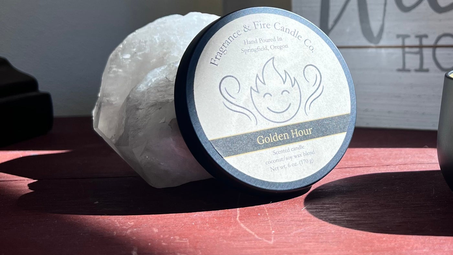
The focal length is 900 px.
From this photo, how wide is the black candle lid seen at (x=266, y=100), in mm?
82 millimetres.
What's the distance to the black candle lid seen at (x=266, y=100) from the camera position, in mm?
392 millimetres.
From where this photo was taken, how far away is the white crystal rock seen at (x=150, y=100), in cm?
40.5 centimetres.
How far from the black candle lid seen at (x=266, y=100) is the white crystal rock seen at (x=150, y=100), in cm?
5.5 centimetres.
